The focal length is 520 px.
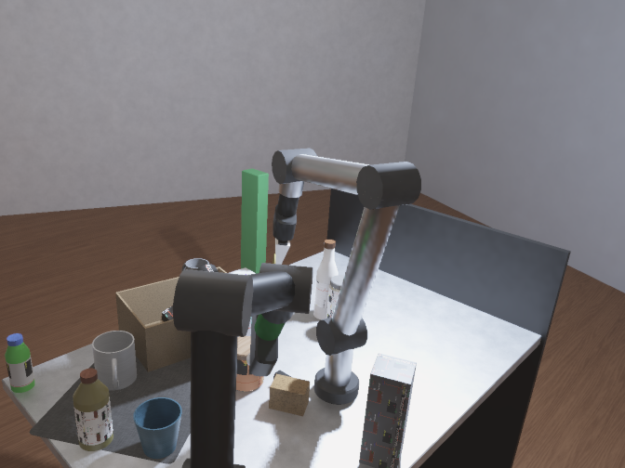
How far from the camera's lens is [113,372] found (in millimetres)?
1093

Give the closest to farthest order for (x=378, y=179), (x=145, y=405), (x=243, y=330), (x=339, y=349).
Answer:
1. (x=243, y=330)
2. (x=378, y=179)
3. (x=145, y=405)
4. (x=339, y=349)

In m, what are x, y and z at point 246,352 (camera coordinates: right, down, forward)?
(-0.147, 0.263, 1.149)

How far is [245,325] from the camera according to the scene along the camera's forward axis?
632 mm

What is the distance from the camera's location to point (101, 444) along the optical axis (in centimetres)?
98.5

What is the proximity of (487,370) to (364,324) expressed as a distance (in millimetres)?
401

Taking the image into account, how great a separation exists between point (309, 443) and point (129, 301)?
60.6 cm

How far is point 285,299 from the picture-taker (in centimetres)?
78.4

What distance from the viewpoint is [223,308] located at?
60.5cm

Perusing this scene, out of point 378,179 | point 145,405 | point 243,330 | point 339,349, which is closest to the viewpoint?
point 243,330

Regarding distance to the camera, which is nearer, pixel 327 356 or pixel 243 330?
pixel 243 330

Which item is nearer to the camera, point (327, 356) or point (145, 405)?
point (145, 405)

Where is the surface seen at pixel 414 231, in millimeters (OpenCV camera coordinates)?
(326, -7, 1692)

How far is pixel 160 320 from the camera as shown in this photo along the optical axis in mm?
1419

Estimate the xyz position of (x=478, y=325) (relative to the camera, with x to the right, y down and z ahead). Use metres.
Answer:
(0.476, 0.264, 1.522)

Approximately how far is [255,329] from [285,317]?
10.0cm

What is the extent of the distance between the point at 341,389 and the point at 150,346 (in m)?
0.450

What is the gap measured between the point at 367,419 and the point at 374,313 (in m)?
0.592

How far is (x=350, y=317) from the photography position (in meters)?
1.078

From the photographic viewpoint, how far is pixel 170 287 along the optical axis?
1.406 meters

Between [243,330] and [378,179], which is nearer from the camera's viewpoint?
[243,330]

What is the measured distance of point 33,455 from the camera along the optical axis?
6.309ft

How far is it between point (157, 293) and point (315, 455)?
62.2cm
